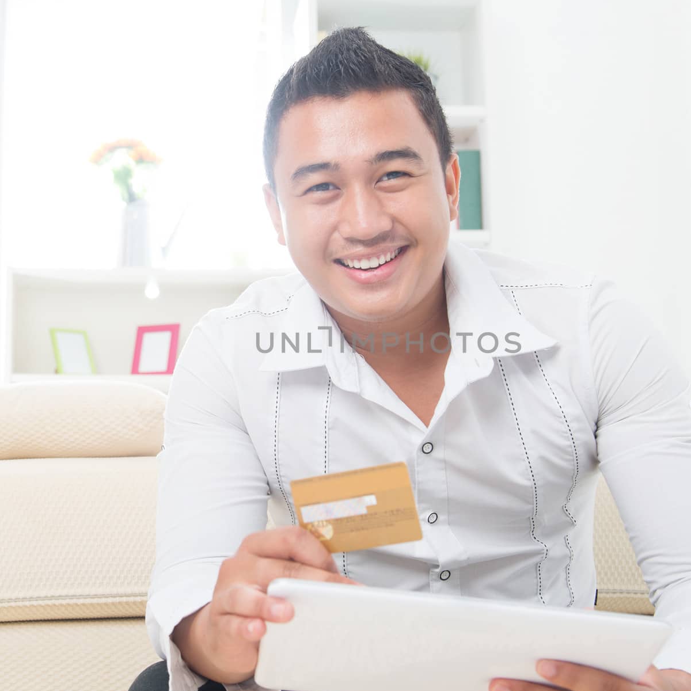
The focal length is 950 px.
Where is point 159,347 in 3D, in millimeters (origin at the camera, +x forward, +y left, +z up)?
(3217, 622, -7)

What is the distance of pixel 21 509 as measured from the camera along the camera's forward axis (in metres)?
1.23

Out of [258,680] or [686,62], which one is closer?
[258,680]

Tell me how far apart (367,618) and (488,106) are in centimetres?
276

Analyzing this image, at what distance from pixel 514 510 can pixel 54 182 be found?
2711 millimetres

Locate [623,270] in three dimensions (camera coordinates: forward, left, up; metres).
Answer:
(3.35, -0.99, 0.27)

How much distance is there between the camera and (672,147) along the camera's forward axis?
3.35 metres

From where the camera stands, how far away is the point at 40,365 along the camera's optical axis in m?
3.24

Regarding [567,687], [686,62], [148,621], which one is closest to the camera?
[567,687]

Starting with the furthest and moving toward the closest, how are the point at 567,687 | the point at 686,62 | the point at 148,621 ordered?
the point at 686,62 → the point at 148,621 → the point at 567,687

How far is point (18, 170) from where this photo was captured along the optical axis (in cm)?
335

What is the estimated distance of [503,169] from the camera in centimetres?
337

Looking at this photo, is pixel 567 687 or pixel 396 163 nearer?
pixel 567 687

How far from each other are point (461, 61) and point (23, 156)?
1588mm

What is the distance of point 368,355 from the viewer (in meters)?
1.12

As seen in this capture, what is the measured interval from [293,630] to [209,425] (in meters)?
0.41

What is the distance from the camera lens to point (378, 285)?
1026 millimetres

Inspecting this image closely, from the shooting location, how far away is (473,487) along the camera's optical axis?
101 cm

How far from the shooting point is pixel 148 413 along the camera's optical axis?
1360 millimetres

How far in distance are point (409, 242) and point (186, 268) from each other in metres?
2.27

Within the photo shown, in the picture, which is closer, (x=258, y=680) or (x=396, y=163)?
(x=258, y=680)

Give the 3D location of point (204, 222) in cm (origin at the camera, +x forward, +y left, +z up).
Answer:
(339, 50, 43)

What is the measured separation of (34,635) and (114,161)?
7.31ft
